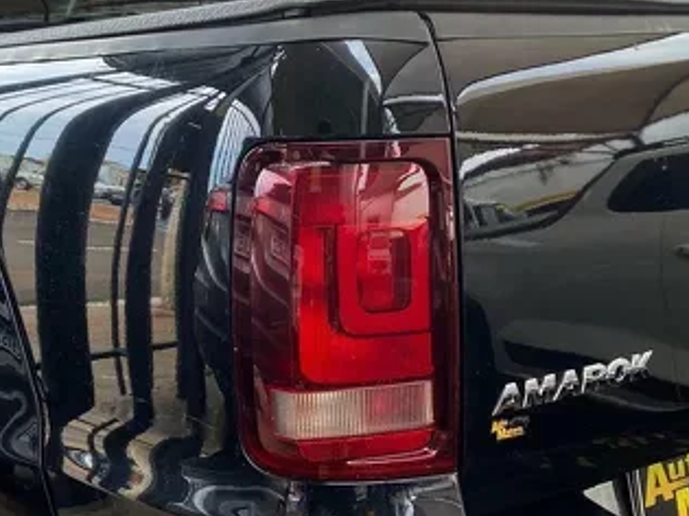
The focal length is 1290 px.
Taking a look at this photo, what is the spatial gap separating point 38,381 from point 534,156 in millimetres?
823

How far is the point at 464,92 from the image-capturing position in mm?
1715

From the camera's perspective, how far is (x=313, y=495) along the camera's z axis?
1.69m

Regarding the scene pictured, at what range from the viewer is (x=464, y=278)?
5.63 ft

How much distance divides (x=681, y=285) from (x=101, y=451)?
91cm

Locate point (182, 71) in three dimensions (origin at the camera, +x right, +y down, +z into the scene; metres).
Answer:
(-0.22, -0.26, 1.79)

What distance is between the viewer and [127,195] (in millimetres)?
1814

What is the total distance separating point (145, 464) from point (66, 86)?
59 cm

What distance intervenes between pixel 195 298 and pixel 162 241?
0.32 ft

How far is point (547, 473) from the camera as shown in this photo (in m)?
1.89

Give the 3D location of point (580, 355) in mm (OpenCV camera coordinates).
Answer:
(340, 141, 1864)

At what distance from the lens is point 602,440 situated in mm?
1953

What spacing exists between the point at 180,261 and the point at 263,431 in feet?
0.84

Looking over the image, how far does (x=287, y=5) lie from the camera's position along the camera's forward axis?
1711 mm

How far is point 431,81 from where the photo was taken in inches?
66.4

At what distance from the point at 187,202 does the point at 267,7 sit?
11.0 inches

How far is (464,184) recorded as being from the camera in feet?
5.62

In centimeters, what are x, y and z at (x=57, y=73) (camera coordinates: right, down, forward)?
(-44, -28, 201)
